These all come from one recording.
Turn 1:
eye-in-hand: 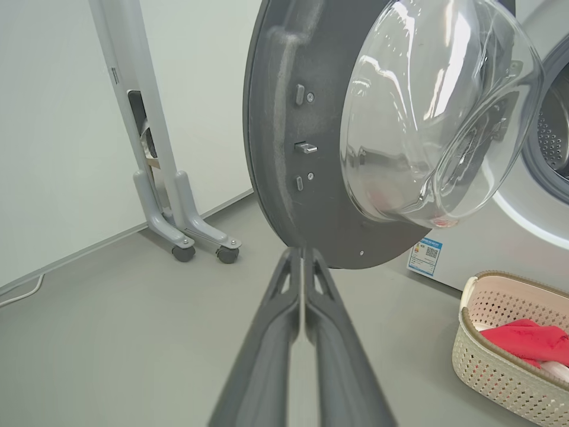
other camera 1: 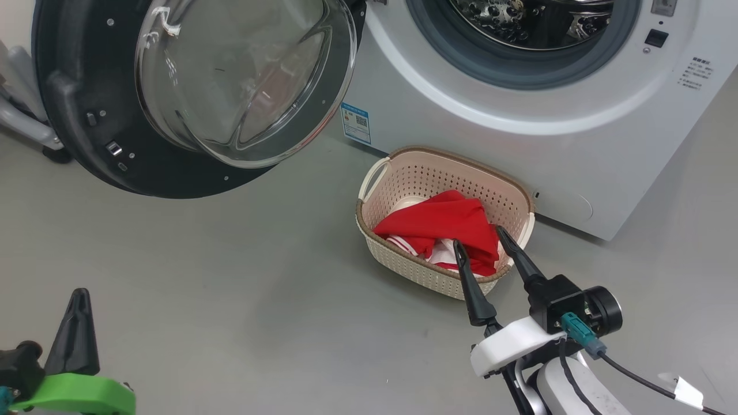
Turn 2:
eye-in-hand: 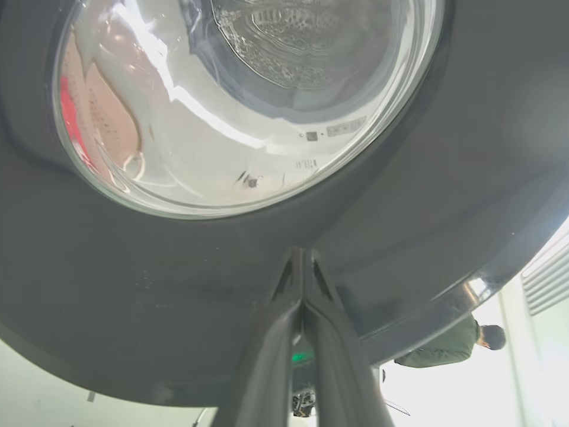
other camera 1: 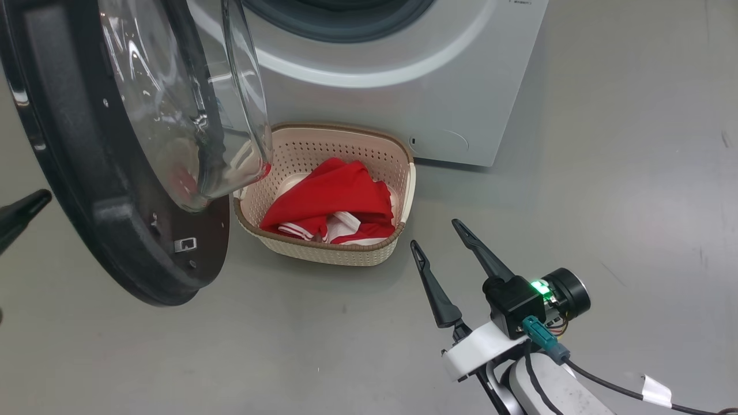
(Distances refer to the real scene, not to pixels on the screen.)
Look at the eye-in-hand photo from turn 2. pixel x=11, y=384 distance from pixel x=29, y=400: 4cm
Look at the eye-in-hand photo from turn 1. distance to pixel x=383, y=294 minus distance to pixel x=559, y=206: 23cm
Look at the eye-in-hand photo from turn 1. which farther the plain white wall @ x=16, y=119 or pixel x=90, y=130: pixel x=90, y=130
